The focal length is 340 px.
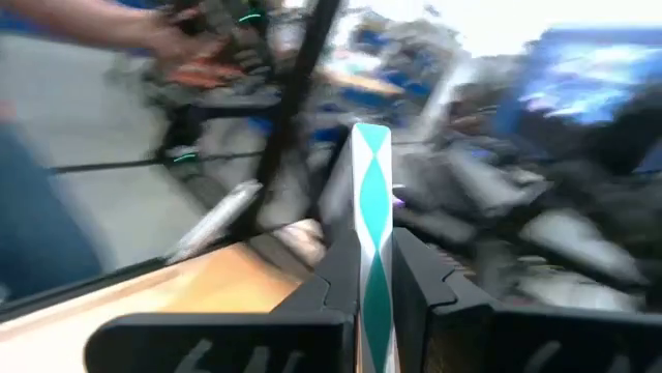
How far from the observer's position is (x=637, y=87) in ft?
2.355

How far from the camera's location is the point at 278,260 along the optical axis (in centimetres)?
53.1

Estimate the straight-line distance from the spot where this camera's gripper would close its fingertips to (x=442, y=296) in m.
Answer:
0.047

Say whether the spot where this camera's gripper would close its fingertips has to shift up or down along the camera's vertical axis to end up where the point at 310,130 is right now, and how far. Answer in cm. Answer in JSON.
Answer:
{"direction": "up", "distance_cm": 9.8}

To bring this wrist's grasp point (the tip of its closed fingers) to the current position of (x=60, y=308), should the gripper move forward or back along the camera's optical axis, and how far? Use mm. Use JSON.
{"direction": "forward", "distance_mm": 233}

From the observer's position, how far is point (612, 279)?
2.277 feet

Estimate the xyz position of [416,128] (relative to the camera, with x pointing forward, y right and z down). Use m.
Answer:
(4.035, 0.986, -0.727)

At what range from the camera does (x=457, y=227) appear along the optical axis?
814 millimetres

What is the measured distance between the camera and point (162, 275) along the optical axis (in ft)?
1.408

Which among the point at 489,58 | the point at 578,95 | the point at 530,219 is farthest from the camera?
the point at 489,58

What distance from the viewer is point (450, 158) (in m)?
1.187

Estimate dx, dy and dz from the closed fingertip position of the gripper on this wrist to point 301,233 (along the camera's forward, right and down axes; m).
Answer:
(0.510, -0.073, 0.064)

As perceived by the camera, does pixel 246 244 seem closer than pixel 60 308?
No

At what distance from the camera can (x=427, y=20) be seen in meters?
3.649

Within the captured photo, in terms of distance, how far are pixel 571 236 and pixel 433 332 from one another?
873mm

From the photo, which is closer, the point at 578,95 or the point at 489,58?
the point at 578,95

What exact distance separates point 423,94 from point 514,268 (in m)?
3.715

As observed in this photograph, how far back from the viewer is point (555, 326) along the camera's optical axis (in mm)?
34

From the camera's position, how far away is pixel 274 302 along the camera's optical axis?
46.1cm

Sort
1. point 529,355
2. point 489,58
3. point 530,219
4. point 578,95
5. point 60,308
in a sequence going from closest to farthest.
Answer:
point 529,355, point 60,308, point 530,219, point 578,95, point 489,58

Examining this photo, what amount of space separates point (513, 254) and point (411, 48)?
11.949 feet

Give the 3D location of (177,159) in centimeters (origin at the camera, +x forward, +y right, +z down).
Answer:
(63.6, -30.3, -5.7)

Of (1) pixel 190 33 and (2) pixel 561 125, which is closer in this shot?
(1) pixel 190 33

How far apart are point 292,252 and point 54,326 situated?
31.3cm

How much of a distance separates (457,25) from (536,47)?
118.91 inches

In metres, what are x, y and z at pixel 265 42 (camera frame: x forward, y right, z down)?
(0.623, -0.131, -0.274)

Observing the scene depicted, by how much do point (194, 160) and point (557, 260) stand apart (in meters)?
0.782
